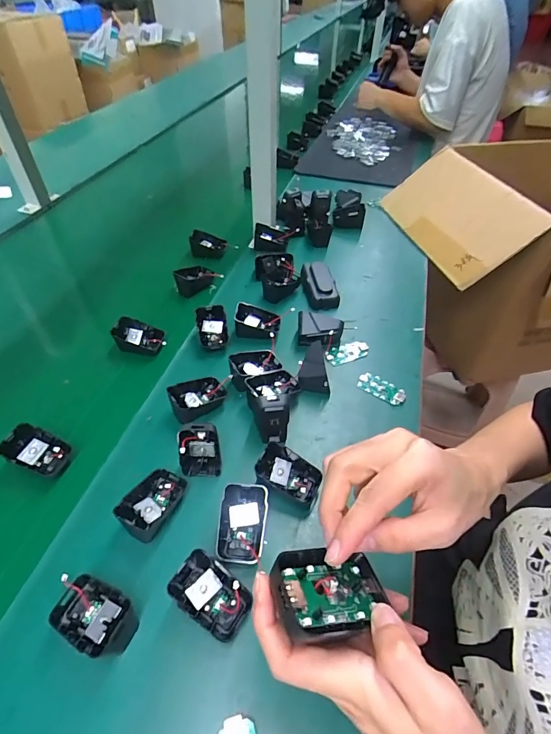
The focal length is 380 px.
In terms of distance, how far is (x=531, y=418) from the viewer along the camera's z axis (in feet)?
1.21

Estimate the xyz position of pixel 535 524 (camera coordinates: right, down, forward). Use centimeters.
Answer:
(17.4, 10.5, 25.6)

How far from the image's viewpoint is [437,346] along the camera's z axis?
3.145 feet

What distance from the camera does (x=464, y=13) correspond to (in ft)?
3.63

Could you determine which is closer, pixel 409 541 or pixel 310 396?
pixel 409 541

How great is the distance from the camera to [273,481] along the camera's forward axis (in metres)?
0.41

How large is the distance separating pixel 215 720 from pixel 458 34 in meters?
1.58

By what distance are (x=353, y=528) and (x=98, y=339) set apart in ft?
3.41

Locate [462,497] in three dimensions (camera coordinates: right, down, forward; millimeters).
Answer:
(113, 79, 230)

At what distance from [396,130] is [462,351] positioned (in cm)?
78.9

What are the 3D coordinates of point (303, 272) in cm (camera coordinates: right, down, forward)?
(5.0, -16.7, 67.4)

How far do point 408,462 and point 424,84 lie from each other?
1.35 metres

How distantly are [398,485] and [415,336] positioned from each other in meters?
0.42

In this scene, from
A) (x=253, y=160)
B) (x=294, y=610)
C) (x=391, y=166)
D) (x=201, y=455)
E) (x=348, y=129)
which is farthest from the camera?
(x=348, y=129)

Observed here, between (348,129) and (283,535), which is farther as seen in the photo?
(348,129)

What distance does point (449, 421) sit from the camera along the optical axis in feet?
4.66

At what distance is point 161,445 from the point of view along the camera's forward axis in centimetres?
44.5

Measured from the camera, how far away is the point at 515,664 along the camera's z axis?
0.23 meters

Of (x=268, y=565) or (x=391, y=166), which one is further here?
(x=391, y=166)

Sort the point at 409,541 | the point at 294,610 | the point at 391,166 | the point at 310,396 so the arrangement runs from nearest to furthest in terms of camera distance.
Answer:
the point at 294,610 < the point at 409,541 < the point at 310,396 < the point at 391,166

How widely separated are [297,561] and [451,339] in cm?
85.8

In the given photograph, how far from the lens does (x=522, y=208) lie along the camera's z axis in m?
0.76

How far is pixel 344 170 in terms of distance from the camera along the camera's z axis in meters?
1.04
